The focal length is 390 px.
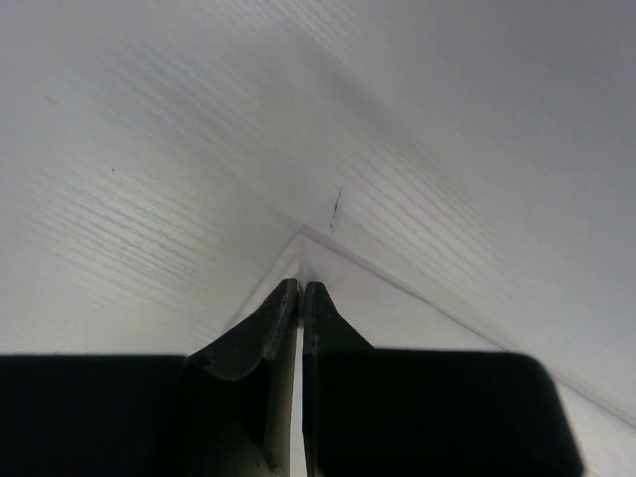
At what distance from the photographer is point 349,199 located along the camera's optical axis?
0.520 ft

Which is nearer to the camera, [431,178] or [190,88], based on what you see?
[190,88]

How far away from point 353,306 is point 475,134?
0.090 metres

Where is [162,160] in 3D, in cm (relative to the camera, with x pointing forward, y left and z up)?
(14.3, 5.6, 3.1)

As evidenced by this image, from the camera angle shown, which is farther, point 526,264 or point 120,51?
point 526,264

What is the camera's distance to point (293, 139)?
146 millimetres

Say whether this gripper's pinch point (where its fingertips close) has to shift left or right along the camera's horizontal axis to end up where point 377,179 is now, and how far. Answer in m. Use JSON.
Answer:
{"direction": "right", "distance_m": 0.031}

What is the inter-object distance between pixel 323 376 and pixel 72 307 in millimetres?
161

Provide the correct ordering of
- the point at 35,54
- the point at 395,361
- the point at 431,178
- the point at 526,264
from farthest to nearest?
1. the point at 526,264
2. the point at 431,178
3. the point at 35,54
4. the point at 395,361

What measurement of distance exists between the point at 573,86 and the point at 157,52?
0.512 feet

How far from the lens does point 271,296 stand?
4.82 inches

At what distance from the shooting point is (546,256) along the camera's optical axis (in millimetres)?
183

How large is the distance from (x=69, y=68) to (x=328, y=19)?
0.088m

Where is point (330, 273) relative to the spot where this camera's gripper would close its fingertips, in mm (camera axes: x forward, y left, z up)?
(22, -13, 4)

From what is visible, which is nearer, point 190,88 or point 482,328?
point 190,88

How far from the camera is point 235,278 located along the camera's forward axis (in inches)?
6.59

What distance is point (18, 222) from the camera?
14.6 cm

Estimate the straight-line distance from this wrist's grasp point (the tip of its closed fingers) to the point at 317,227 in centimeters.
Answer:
2.8

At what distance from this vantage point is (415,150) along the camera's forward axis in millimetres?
153

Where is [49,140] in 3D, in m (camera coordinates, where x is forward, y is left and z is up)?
(0.135, 0.093, 0.037)

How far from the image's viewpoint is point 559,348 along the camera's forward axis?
0.210 metres

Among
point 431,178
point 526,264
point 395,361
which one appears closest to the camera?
point 395,361

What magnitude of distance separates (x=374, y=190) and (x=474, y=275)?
67 millimetres

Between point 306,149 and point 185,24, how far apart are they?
58 mm

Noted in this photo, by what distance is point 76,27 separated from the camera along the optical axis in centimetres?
12.2

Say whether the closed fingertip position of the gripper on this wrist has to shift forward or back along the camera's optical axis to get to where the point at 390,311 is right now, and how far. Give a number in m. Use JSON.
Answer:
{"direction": "forward", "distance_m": 0.035}

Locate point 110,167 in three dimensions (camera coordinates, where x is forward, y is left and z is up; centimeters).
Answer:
(14.2, 7.5, 2.8)
